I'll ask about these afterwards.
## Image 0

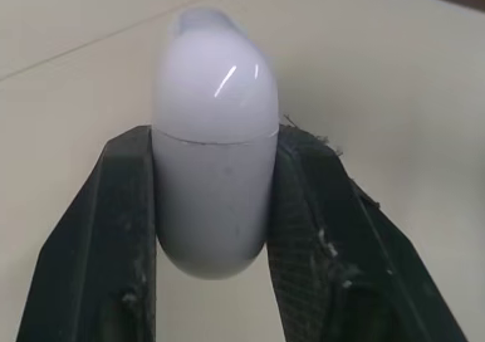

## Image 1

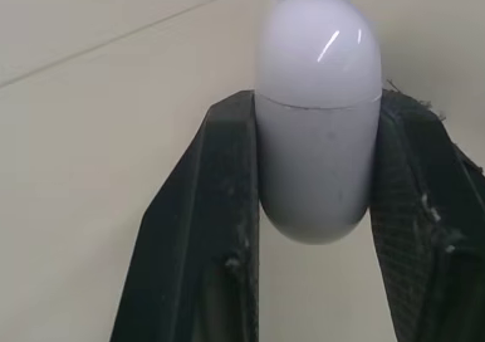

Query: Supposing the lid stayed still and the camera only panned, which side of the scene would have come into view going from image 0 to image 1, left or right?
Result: left
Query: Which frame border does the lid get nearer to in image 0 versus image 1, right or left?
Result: left
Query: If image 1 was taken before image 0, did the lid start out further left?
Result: no
